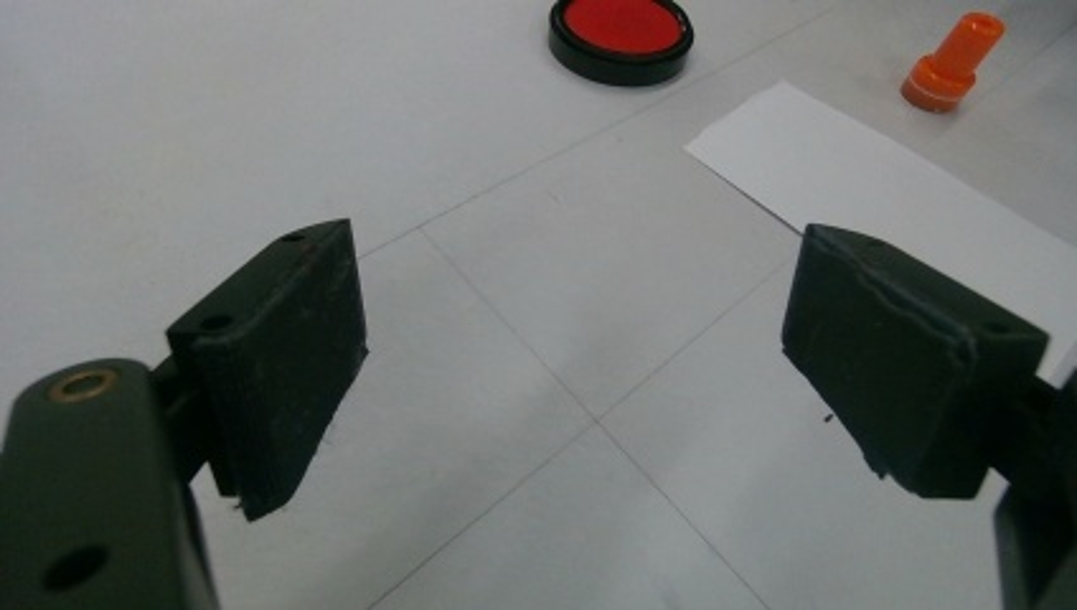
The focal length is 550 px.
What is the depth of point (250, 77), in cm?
23.4
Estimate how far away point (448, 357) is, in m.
0.17
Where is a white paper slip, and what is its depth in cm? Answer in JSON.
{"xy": [821, 169], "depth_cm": 23.2}
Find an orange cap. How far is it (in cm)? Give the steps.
Pixel: (941, 82)
Edges: (940, 48), (974, 77)
Size in the image = √((974 - 940)² + (77 - 48)²) = 45 px
Physical size ≈ 2.1 cm
Depth = focal length × physical size / size in the image = 550 × 2.1 / 45 = 25.7 cm
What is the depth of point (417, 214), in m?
0.20
